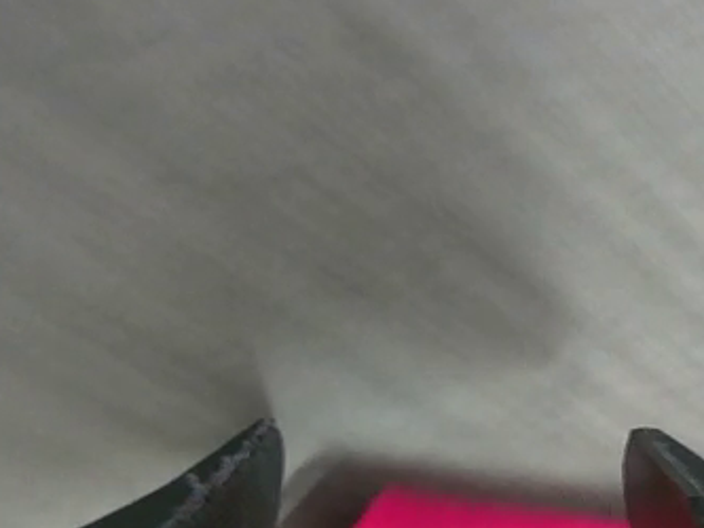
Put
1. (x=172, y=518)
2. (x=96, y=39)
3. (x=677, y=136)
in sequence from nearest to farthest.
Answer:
1. (x=172, y=518)
2. (x=96, y=39)
3. (x=677, y=136)

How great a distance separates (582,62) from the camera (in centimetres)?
14.8

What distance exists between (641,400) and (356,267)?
0.071 metres

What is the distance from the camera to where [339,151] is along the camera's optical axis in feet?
0.470

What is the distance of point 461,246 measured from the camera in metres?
0.153

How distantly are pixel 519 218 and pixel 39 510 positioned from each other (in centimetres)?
9.9

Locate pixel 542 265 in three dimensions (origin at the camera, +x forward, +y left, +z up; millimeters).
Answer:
(157, -37, 0)

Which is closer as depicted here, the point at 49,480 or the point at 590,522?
the point at 49,480

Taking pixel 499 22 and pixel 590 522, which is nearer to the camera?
pixel 499 22

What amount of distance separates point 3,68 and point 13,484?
0.068 m

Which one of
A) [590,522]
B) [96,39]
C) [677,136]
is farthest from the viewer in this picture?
[590,522]

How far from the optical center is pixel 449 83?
14.4 centimetres

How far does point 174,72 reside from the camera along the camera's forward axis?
0.135m

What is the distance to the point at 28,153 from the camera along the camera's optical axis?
0.134 metres

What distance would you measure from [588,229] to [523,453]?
49 millimetres

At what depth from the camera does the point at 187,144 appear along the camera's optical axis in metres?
0.138

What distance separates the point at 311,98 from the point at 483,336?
0.179 feet

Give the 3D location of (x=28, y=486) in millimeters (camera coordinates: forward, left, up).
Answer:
(147, 54, -38)

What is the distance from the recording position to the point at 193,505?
4.12 inches

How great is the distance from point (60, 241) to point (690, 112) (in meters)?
0.114

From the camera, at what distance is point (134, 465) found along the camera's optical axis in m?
0.150

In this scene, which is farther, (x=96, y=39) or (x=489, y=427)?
(x=489, y=427)

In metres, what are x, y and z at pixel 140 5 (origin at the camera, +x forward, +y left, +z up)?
(0.131, 0.030, 0.038)
